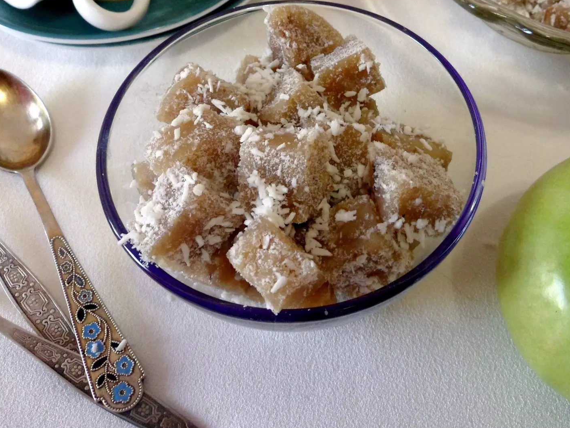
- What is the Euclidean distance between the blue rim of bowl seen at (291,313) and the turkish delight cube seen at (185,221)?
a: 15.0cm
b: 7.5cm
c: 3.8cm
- c
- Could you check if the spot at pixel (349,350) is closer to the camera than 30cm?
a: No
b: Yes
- b
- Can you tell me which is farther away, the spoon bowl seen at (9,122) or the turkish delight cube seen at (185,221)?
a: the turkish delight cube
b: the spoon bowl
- b
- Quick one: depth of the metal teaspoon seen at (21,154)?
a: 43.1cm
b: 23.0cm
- b
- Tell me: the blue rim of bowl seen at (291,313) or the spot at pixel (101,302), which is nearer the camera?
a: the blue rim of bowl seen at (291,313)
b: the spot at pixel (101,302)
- a
